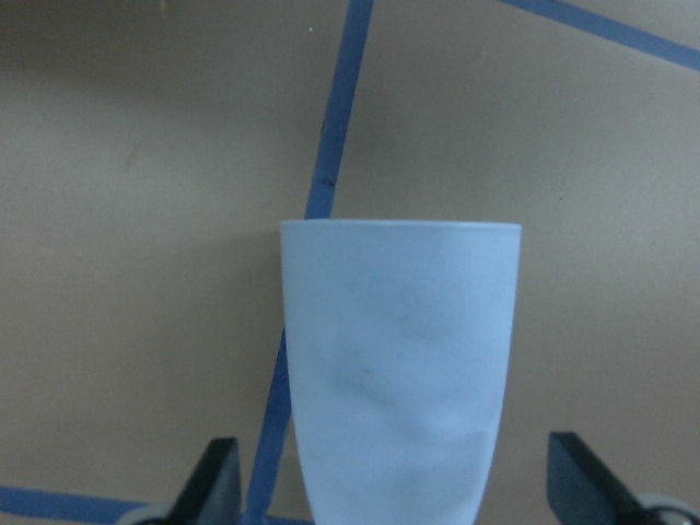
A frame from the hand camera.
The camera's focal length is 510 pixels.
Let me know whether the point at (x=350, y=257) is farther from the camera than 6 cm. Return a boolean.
True
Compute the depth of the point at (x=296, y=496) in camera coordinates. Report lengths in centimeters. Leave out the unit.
20.4
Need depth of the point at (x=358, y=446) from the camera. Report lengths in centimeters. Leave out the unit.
15.2
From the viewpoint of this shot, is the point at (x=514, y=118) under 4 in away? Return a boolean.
False
